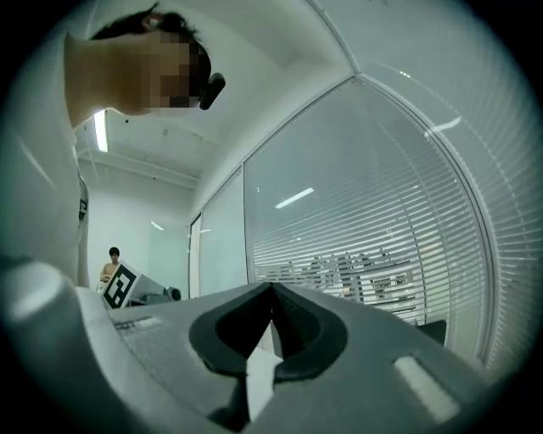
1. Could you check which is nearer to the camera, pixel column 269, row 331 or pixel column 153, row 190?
pixel column 269, row 331
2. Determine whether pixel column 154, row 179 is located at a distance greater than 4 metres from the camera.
No
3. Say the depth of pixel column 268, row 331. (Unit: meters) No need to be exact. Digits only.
0.6
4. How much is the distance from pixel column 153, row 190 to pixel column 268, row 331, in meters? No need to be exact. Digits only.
3.1
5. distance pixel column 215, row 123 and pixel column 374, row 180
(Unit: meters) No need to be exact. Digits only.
2.1
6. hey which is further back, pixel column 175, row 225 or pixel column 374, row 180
pixel column 175, row 225
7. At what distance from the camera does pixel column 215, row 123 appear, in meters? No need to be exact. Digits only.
1.6
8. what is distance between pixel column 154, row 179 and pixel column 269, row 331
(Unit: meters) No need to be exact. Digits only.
3.2
